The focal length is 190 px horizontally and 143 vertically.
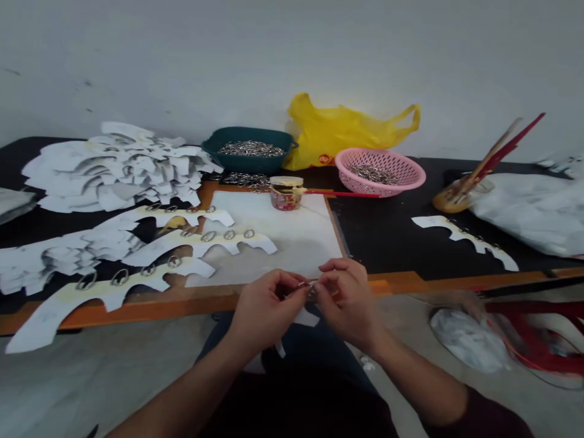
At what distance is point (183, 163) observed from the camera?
1.402 ft

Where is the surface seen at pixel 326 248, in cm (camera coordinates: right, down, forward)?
(6.8, 7.6, 36.4)

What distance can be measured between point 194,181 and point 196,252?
0.224 meters

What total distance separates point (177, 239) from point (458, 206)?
0.643 meters

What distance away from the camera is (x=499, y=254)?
0.387m

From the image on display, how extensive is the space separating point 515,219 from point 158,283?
0.724 meters

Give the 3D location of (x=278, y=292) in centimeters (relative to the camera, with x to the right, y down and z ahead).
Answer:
(-1.6, 13.0, 25.4)

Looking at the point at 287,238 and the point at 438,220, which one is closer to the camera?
the point at 287,238

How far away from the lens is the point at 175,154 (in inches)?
17.02

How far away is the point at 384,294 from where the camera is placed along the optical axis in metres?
0.306

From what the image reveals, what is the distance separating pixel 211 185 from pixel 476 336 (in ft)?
4.668

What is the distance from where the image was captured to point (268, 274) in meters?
0.226

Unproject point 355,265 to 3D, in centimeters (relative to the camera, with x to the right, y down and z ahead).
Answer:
(8.6, 8.3, 25.0)

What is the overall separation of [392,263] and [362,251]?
3.00 inches

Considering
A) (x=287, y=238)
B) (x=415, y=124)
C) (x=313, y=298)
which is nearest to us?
(x=313, y=298)

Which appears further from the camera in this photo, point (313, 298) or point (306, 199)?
point (306, 199)

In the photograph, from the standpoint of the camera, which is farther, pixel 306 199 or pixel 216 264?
pixel 306 199

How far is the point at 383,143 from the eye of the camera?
49.0 centimetres

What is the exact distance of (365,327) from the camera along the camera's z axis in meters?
0.195

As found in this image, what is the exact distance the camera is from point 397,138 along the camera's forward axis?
0.481 meters

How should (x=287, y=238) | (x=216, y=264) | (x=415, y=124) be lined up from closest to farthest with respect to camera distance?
(x=216, y=264) → (x=287, y=238) → (x=415, y=124)

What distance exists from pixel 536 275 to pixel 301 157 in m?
0.637

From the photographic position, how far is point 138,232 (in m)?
0.364
